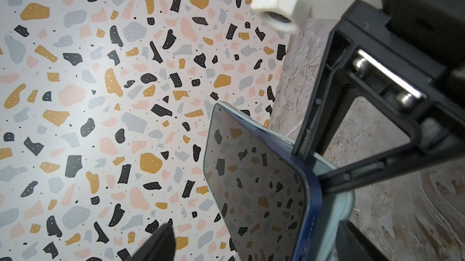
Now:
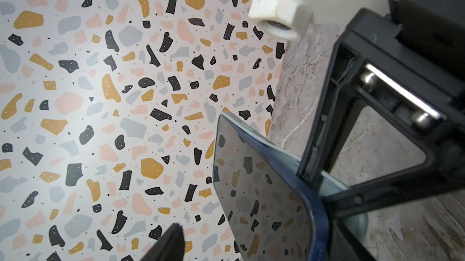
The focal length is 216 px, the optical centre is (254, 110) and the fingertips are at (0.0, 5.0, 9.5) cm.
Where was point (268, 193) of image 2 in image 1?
[263, 176]
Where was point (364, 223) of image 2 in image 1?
[353, 200]
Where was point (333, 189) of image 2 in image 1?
[325, 170]
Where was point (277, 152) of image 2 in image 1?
[273, 136]
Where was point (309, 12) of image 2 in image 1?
[308, 6]
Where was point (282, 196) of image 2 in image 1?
[277, 177]
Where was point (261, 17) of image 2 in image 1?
[263, 8]
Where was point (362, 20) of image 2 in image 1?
[356, 10]
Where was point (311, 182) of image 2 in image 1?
[305, 161]
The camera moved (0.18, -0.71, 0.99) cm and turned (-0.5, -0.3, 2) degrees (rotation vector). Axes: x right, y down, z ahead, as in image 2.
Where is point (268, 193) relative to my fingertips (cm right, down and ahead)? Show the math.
Same point in image 1: (263, 176)
Lens distortion: small
Corrected for the turn = (263, 176) rotated by (0.5, 0.3, -2) degrees = (266, 174)
Parallax in y = 174 − 193 = -19 px
Pixels from centre = 174 − 110 = 64 px
Depth = (focal length × move down − pixels from centre × move ahead) ÷ parallax = (216 × (-0.71) − 64 × 0.99) ÷ (-19) = (-153.36 − 63.36) ÷ (-19) = -216.72 ÷ (-19) = 11.4 cm
Right of the camera ≈ 0.7 cm
Down from the camera ≈ 4.1 cm
From the fingertips = (right, down, depth) − fingertips = (0.7, 4.1, 11.4) − (0.0, 5.0, 9.5) = (0.7, -0.9, 1.9) cm
Is that point where the fingertips would close? no
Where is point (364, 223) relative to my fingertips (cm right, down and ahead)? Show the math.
Same point in image 1: (353, 200)
Lens distortion: small
Corrected for the turn = (353, 200) rotated by (0.5, 0.3, -2) degrees = (357, 194)
Parallax in y = 194 − 223 = -29 px
Pixels from centre = 194 − 110 = 84 px
Depth = (focal length × move down − pixels from centre × move ahead) ÷ parallax = (216 × (-0.71) − 84 × 0.99) ÷ (-29) = (-153.36 − 83.16) ÷ (-29) = -236.52 ÷ (-29) = 8.2 cm
Right of the camera ≈ 4.1 cm
Down from the camera ≈ 4.0 cm
From the fingertips = (right, down, depth) − fingertips = (4.1, 4.0, 8.2) − (0.0, 5.0, 9.5) = (4.1, -1.0, -1.3) cm
Is that point where the fingertips would close? maybe
